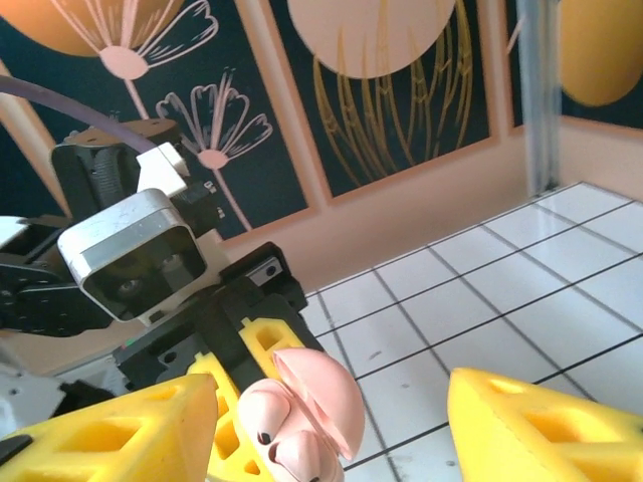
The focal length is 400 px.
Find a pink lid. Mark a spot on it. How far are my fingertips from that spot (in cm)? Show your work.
Where the fingertips would meet: pixel (330, 391), depth ≈ 9.3 cm
Pink lid: pixel (311, 374), depth ≈ 13.5 cm
Forward = object depth - fingertip depth = 13.5 - 9.3 = 4.2 cm
Right of the fingertips ≈ -0.5 cm
Down from the fingertips ≈ 1.0 cm
Straight-line distance = sqrt(forward^2 + right^2 + down^2) = sqrt(4.2^2 + (-0.5)^2 + 1.0^2) = 4.3 cm
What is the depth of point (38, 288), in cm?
21.4
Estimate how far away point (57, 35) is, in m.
0.503
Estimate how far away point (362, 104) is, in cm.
63.3
